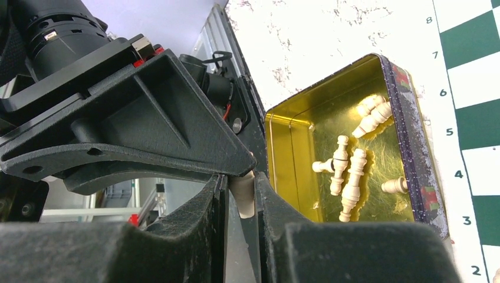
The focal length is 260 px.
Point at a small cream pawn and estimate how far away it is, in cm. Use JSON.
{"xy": [341, 155], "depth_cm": 28.8}
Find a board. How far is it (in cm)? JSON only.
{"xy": [464, 51], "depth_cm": 21.7}
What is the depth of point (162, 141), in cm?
13.6
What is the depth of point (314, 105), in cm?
33.5
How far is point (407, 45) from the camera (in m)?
0.257
